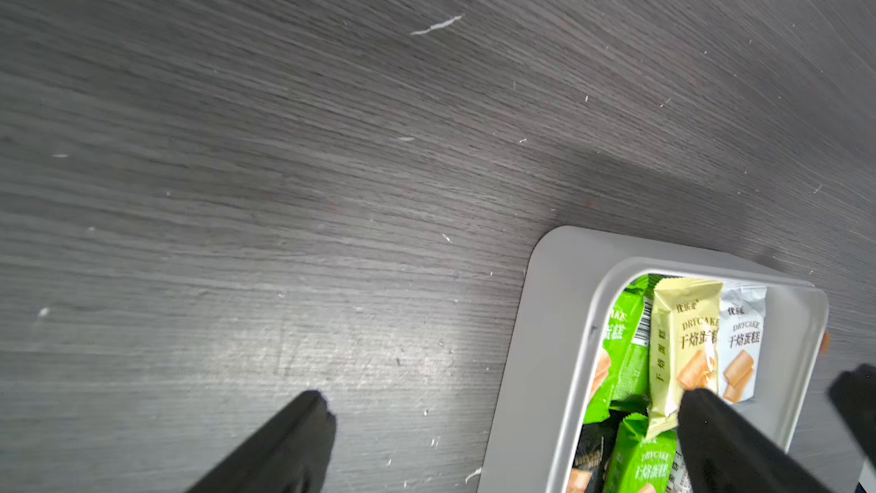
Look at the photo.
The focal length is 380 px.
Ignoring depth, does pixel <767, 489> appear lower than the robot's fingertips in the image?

Yes.

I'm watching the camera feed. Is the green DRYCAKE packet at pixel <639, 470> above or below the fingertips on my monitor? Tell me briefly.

The green DRYCAKE packet at pixel <639, 470> appears below the fingertips in the image.

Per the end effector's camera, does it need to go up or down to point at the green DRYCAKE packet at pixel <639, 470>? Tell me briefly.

Down in the wrist-cam view.

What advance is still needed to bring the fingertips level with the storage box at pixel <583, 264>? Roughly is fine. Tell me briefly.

7 cm more.

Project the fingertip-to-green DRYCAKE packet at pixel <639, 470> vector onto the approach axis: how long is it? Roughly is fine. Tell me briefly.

About 6 cm, forward only.

